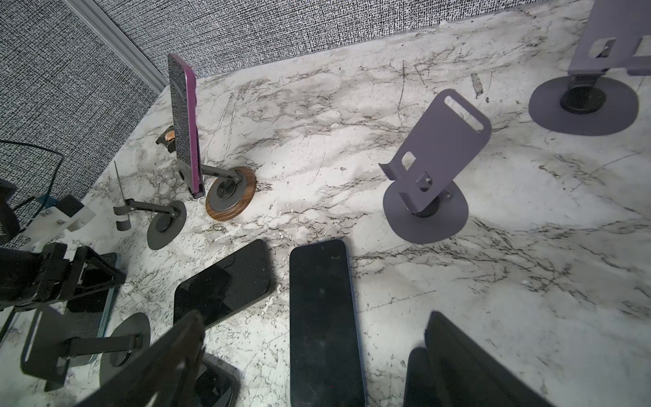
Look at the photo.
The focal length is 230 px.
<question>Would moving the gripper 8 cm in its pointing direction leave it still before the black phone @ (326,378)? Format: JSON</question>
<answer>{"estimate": false}</answer>
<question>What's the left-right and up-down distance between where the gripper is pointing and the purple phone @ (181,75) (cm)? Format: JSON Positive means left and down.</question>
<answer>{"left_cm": 14.9, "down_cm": -8.8}</answer>
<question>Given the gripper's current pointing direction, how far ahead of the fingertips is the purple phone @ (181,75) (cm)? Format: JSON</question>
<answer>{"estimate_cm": 21.2}</answer>
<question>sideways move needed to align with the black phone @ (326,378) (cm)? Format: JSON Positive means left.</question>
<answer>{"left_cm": -0.8}</answer>
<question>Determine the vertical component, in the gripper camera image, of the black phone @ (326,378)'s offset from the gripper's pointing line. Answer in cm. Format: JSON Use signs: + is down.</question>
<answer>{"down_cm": 14.4}</answer>
